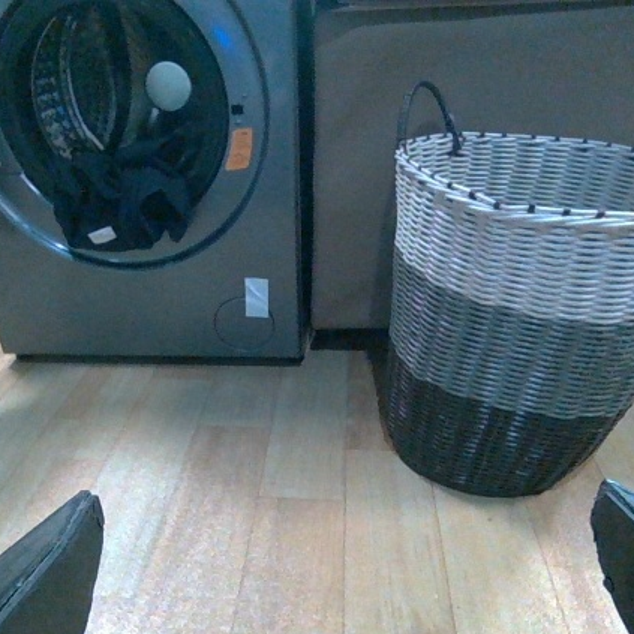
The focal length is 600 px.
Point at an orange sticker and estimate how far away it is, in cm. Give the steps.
Position in the image: (242, 143)
Edge pixels: (239, 129), (239, 170)
Size in the image = 170 - 129 = 41 px
True size ≈ 6.2 cm
Distance = focal length * true size / size in the image = 600 * 6.2 / 41 = 90.7 cm
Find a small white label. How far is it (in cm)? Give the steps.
Position in the image: (258, 285)
Edge pixels: (257, 278), (257, 317)
Size in the image = 317 - 278 = 39 px
True size ≈ 7.6 cm
Distance = focal length * true size / size in the image = 600 * 7.6 / 39 = 116.9 cm
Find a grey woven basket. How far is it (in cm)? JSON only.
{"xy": [555, 258], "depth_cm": 65.6}
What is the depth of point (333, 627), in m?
0.69
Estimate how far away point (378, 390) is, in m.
1.12
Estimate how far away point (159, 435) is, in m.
1.01
